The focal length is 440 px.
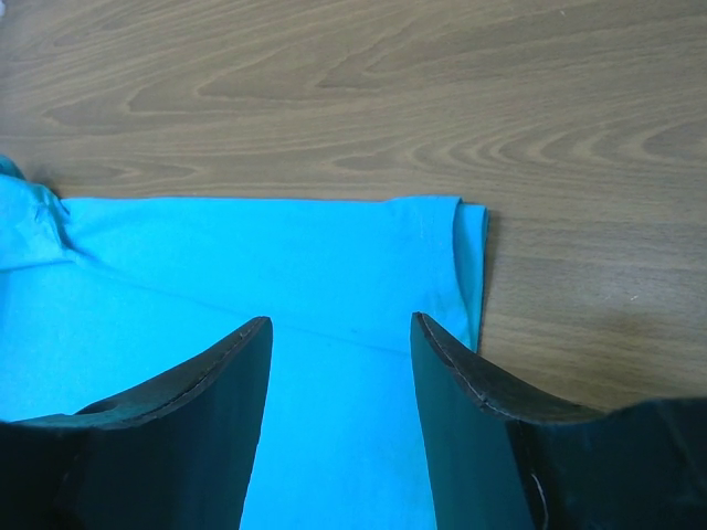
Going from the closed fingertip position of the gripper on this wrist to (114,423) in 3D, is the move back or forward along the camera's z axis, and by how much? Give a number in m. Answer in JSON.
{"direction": "back", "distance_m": 0.090}

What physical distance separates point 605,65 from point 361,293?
175 millimetres

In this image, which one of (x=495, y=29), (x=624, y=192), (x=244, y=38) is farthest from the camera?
(x=244, y=38)

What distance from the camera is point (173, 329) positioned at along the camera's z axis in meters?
0.353

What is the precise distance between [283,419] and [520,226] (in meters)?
0.190

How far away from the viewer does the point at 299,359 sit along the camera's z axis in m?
0.286

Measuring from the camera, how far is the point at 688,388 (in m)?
0.184

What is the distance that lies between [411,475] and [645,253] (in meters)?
0.163

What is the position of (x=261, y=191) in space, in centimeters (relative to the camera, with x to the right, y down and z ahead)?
(-7.0, -5.7, 32.7)

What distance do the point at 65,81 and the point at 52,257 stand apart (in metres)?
0.223

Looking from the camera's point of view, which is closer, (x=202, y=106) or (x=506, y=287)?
(x=506, y=287)

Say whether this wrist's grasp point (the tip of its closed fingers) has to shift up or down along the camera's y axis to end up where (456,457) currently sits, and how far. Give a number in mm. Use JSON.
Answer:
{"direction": "down", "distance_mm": 18}

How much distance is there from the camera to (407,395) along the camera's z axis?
0.806 ft

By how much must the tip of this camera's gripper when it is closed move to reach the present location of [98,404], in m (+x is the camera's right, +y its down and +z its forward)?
(-0.041, 0.005, -0.072)

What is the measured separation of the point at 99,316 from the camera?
411 millimetres

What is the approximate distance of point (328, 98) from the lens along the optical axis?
0.304m

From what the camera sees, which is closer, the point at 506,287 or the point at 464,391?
the point at 464,391

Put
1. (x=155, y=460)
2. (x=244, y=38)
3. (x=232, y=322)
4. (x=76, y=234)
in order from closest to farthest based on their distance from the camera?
(x=155, y=460) < (x=232, y=322) < (x=244, y=38) < (x=76, y=234)

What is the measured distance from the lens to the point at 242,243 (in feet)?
1.058

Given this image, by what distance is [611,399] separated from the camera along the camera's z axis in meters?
0.197

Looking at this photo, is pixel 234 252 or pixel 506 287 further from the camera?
pixel 234 252

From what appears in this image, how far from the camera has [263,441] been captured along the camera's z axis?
29.2 centimetres

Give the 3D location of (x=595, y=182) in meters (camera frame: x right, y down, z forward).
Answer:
(0.118, -0.042, 0.212)

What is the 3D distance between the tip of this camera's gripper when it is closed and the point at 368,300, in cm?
11.3

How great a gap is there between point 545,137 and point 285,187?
174 millimetres

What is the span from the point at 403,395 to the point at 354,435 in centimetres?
4.1

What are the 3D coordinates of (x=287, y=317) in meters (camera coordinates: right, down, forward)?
(-0.045, 0.033, 0.293)
